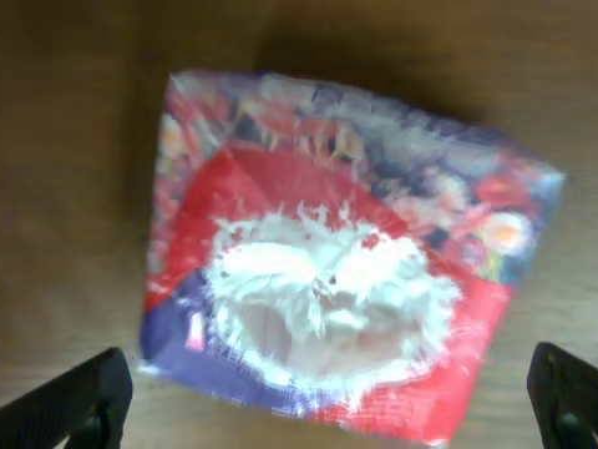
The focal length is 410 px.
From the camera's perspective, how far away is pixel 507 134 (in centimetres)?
17.0

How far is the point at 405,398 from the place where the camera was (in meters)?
0.14

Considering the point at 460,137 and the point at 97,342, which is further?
the point at 97,342

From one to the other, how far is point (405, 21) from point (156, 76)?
4.46 inches

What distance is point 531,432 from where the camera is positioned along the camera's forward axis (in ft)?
0.69

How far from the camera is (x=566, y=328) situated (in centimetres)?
19.0

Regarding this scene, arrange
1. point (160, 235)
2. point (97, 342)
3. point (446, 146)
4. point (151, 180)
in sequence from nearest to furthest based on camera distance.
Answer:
point (446, 146)
point (160, 235)
point (151, 180)
point (97, 342)

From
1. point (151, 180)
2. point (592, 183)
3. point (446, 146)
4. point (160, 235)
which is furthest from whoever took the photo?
point (151, 180)

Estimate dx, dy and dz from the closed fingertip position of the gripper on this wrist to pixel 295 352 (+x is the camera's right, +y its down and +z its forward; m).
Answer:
(-0.008, 0.011, 0.048)

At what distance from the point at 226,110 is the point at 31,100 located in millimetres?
129

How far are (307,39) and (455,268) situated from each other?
114 mm

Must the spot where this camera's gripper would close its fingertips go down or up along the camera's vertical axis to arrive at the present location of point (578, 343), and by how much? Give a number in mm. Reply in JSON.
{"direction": "down", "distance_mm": 26}

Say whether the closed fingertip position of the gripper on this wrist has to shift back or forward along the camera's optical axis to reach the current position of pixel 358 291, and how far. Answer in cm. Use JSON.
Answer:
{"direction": "forward", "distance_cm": 4.0}

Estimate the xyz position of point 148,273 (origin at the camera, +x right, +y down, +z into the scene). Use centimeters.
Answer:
(-5.5, 1.8, 15.3)

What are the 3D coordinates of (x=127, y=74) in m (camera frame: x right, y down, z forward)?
(-0.078, -0.069, 0.192)

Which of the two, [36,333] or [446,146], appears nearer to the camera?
[446,146]

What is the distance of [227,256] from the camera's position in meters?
0.14

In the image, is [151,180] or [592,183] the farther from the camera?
[151,180]

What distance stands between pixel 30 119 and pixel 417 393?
0.710ft

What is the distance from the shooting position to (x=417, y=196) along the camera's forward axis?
0.13 m

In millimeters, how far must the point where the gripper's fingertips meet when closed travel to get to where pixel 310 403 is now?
61

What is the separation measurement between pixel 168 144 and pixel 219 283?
51mm

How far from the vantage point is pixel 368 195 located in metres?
0.13

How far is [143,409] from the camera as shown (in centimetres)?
24.7

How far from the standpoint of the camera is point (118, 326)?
0.765 feet

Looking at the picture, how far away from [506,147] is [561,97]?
0.211ft

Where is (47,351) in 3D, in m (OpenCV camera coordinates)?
(-0.145, 0.074, 0.246)
